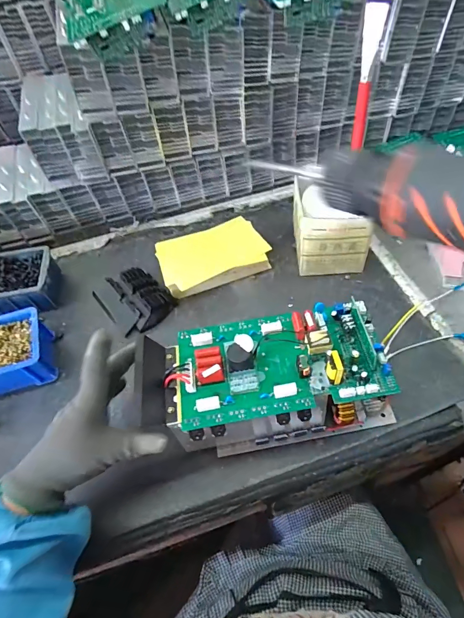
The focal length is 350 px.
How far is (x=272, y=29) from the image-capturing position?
0.58 metres

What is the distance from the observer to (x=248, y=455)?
410 millimetres

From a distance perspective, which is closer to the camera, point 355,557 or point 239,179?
point 355,557

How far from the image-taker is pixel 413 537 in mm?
917

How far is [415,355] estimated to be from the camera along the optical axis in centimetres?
45.7

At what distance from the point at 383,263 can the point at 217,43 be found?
1.314 ft

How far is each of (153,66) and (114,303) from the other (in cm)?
34.1

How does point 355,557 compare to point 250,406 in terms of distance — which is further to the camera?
point 355,557

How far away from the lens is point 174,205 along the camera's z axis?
747 mm

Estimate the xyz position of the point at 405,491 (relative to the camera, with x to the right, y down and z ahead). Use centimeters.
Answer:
(53.8, 56.5, 95.4)

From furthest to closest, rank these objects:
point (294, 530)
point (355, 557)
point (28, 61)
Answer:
point (28, 61) → point (294, 530) → point (355, 557)

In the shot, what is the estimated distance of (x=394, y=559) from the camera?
1.395 ft

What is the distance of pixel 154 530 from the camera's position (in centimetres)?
37.2

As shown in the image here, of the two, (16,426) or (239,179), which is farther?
(239,179)

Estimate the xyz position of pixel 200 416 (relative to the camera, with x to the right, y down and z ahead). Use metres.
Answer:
(-0.030, 0.111, 0.348)

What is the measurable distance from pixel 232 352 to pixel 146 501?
0.700 ft

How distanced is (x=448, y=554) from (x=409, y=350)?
0.82 metres

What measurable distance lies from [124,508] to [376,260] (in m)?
0.53

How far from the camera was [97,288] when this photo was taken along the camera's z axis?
62.3 cm

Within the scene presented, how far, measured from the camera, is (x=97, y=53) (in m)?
0.54

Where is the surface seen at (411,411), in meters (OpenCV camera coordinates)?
(0.231, 0.133, 0.411)

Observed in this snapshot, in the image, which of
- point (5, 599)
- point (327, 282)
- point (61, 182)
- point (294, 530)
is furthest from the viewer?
point (61, 182)

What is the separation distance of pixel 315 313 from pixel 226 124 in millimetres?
420
